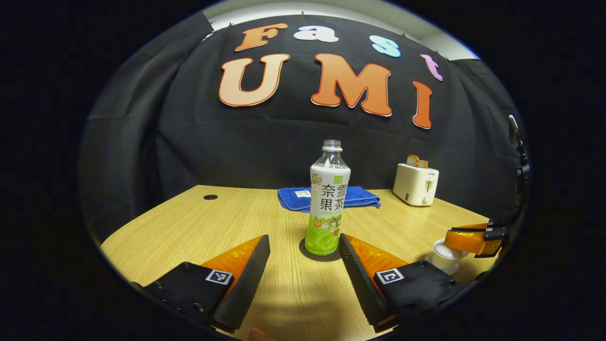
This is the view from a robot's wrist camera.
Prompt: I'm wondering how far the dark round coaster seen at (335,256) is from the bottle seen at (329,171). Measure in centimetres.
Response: 17.6 centimetres

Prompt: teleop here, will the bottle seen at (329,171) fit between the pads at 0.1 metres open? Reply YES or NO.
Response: YES

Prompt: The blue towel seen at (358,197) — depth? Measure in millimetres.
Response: 494 millimetres

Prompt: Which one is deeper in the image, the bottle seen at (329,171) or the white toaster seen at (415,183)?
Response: the white toaster

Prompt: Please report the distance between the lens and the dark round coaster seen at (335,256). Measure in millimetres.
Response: 231 millimetres

